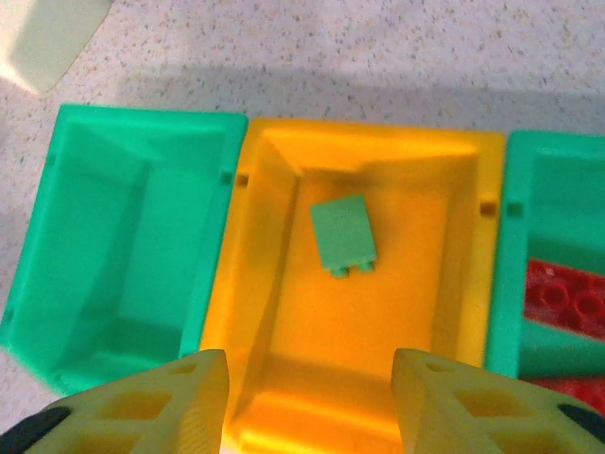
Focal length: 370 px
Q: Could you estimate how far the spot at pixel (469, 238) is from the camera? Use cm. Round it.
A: around 16 centimeters
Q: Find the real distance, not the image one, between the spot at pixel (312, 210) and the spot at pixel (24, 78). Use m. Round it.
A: around 0.28 meters
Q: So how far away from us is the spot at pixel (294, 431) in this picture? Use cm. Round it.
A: around 20 centimeters
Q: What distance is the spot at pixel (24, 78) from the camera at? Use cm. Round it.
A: around 31 centimeters
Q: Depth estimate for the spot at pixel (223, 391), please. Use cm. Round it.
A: around 9 centimeters
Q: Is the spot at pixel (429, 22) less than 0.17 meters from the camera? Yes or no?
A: no
